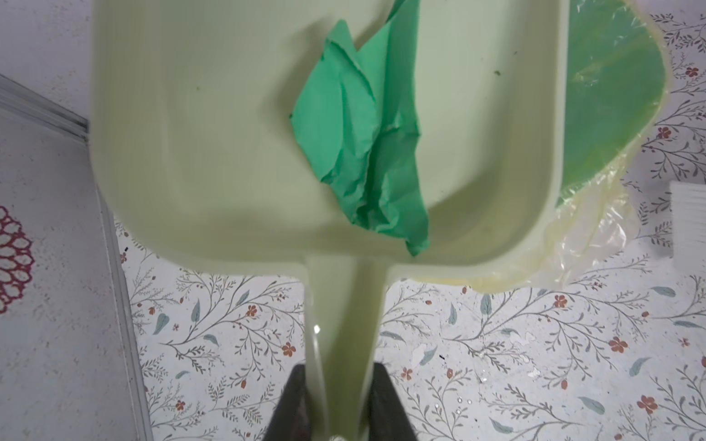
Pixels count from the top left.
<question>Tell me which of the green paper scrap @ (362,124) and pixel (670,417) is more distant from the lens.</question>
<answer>pixel (670,417)</answer>
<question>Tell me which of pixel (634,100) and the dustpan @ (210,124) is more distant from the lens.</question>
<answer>pixel (634,100)</answer>
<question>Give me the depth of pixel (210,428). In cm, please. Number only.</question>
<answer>44.0</answer>
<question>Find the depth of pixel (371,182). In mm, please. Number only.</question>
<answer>107</answer>
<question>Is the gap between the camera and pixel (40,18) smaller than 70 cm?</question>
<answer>Yes</answer>
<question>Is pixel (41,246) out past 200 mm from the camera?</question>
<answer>Yes</answer>
